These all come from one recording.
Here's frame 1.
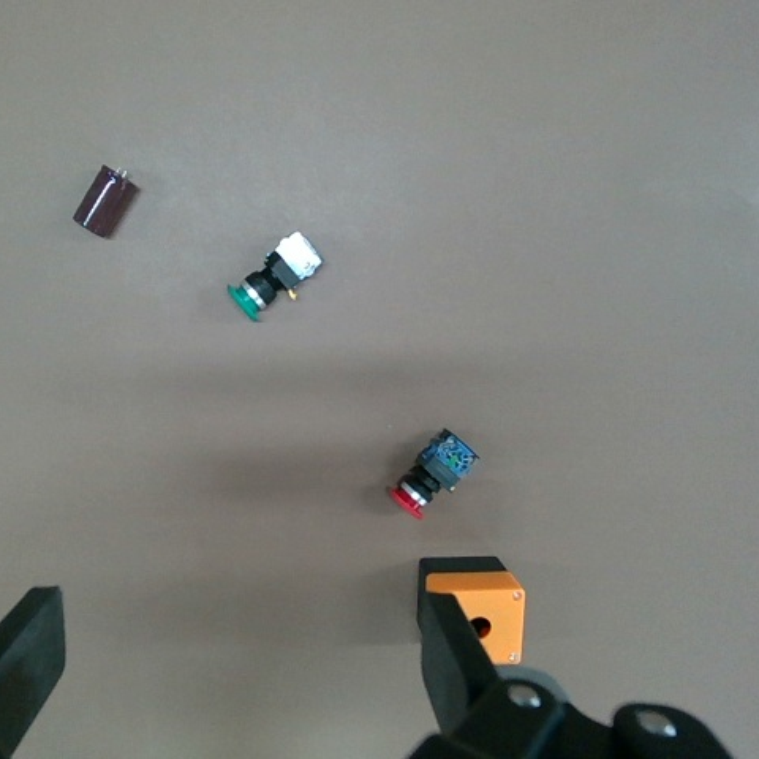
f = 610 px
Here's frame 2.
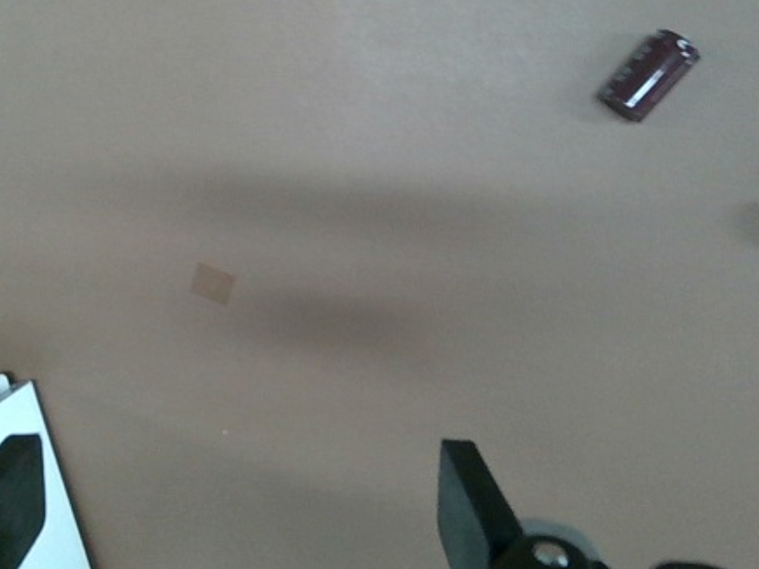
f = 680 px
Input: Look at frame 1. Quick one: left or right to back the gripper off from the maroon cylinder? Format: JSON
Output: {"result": "right"}
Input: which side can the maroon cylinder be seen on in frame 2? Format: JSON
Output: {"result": "right"}
